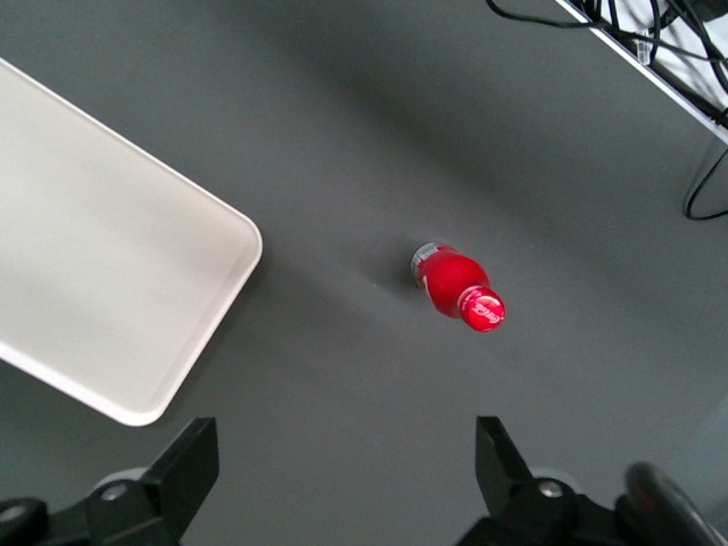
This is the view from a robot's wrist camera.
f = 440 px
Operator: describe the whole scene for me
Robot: A small red bottle stands or lies on a plain grey surface, with a pale cream tray to its left. Black gripper parts show along the bottom edge, and some black cables hang around a white-edged area at the top right.
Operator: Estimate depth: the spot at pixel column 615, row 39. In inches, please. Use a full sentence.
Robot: The estimated depth of the spot at pixel column 615, row 39 from the camera is 17 inches.
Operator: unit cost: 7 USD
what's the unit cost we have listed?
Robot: 7 USD
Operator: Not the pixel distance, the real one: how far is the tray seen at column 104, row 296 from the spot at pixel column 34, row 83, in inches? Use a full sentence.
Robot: Going straight from the tray seen at column 104, row 296 to the spot at pixel column 34, row 83 covers 8 inches.
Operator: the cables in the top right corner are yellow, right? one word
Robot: Black
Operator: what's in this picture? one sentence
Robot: A gripper's view of a grey surface with a red bottle, a cream tray and some black cables in the corner.
